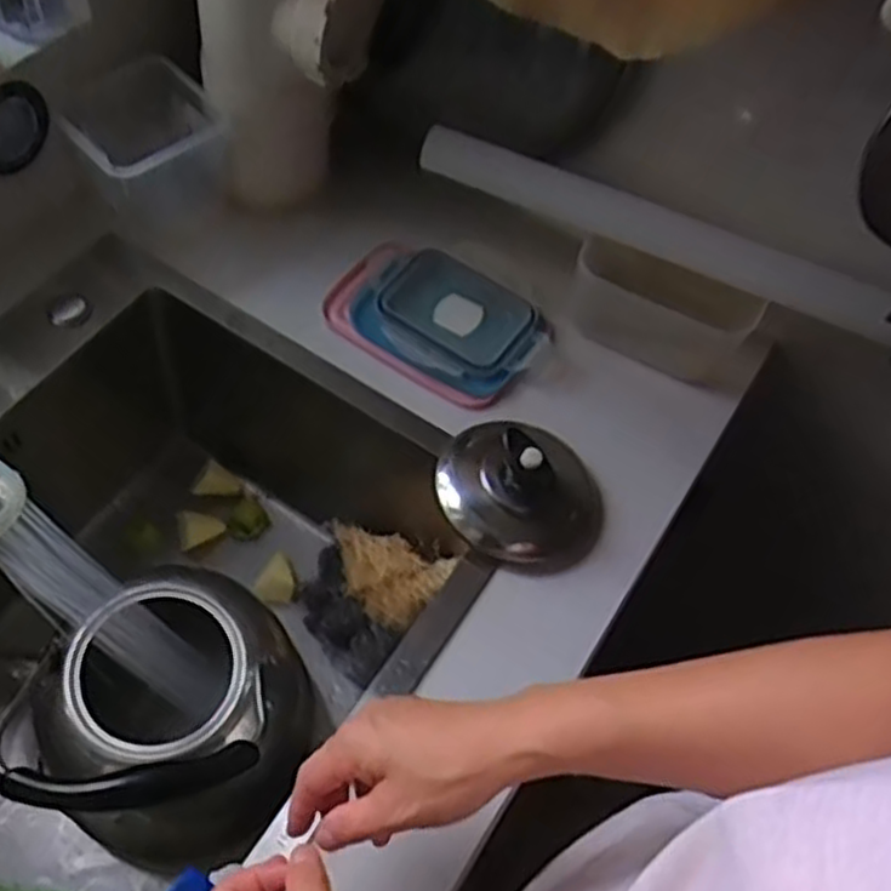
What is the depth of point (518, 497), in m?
0.604
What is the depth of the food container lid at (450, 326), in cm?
73.1
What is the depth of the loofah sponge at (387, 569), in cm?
77.8
